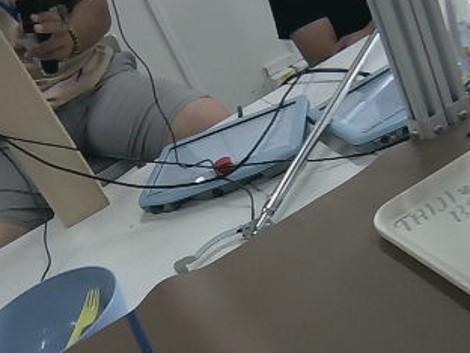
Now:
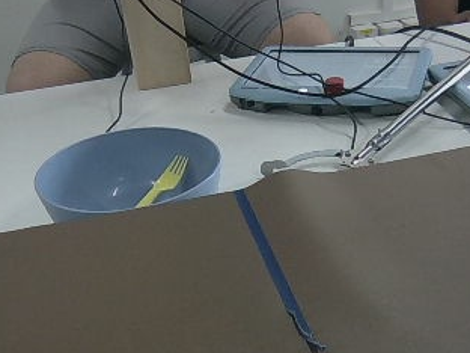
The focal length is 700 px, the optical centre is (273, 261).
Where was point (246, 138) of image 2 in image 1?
[161, 242]
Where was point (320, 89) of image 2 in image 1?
[213, 173]
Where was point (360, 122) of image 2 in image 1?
[258, 189]
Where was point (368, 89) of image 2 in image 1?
[255, 157]
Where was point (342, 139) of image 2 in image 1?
[244, 212]
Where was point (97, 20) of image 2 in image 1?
[16, 176]
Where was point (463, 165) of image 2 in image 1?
[317, 216]
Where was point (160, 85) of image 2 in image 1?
[83, 216]
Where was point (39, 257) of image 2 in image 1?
out of view
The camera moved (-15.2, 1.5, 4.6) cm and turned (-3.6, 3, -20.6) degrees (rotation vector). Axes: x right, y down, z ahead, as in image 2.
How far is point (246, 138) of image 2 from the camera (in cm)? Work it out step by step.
In image 1: (161, 242)
Lens distortion: small
Without the rotation = (161, 242) rotated by (3.6, -3, 20.6) degrees = (145, 153)
Shift in x = 145 − 246 = -101 px
Pixels from centre = 145 − 273 = -128 px
Depth = (focal length × move right − pixels from centre × move ahead) / shift = (700 × (-15.2) − (-128) × 4.6) / (-101) = (-10640 − (-588.8)) / (-101) = -10051.2 / (-101) = 99.5 cm
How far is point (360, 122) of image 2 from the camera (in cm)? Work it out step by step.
In image 1: (258, 189)
Lens distortion: small
Without the rotation = (258, 189) rotated by (3.6, -3, 20.6) degrees = (256, 138)
Shift in x = 256 − 360 = -104 px
Pixels from centre = 256 − 273 = -17 px
Depth = (focal length × move right − pixels from centre × move ahead) / shift = (700 × (-15.2) − (-17) × 4.6) / (-104) = (-10640 − (-78.2)) / (-104) = -10561.8 / (-104) = 101.6 cm
